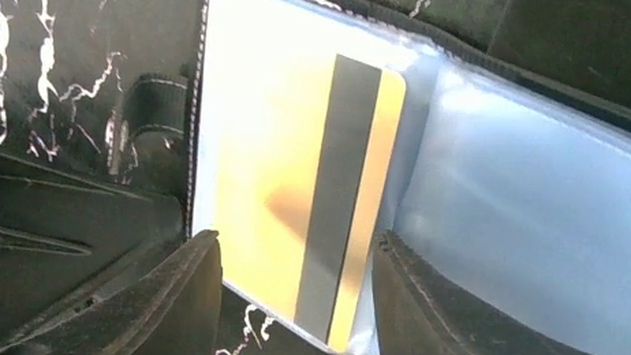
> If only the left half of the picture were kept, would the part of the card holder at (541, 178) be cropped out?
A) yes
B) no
A
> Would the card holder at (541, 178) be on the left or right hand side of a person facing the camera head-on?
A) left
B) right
A
